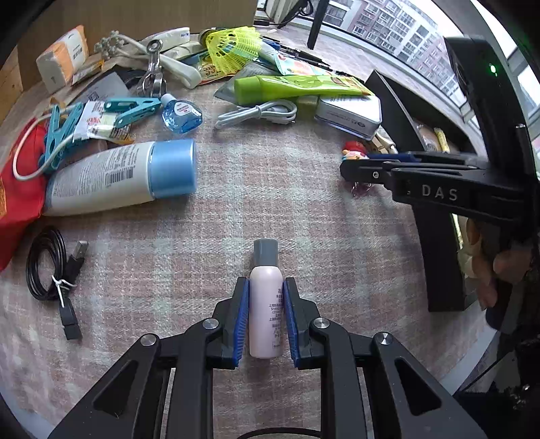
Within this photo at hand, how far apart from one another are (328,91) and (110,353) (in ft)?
0.933

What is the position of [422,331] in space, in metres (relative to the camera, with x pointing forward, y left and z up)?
(0.149, -0.159, -0.104)

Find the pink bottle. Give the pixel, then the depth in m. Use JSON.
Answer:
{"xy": [266, 305], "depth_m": 0.109}

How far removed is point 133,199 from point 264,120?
0.435 feet

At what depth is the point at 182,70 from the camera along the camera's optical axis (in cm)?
15.1

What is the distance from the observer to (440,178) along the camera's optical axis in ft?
0.228

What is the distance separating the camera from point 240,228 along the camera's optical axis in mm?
139

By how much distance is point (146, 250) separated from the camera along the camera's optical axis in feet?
0.392

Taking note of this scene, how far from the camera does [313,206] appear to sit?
0.158 metres

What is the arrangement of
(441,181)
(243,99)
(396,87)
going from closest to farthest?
1. (441,181)
2. (243,99)
3. (396,87)

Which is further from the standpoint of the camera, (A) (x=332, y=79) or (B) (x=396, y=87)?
(B) (x=396, y=87)

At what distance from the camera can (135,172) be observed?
0.340ft

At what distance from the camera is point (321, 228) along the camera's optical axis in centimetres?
15.3

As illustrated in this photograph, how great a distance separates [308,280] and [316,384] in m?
0.080

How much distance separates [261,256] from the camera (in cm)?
12.7

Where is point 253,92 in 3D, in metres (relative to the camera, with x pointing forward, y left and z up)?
(0.152, 0.012, 0.120)

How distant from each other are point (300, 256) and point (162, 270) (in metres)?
0.093

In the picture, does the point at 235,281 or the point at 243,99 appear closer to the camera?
the point at 235,281

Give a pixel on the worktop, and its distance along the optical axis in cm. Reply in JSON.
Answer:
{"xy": [215, 236], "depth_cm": 13.3}
